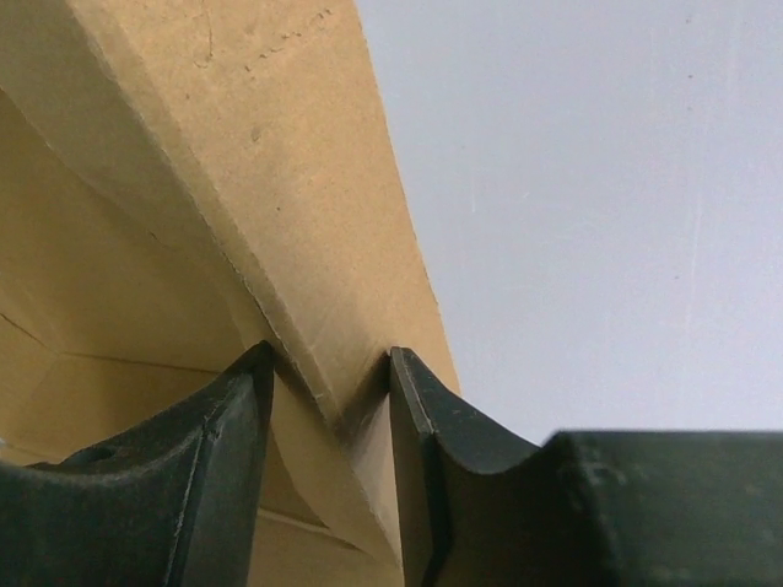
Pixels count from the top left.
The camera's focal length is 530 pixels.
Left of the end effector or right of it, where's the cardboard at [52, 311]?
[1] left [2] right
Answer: [1]
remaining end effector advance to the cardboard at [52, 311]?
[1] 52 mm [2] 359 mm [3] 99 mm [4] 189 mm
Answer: [3]
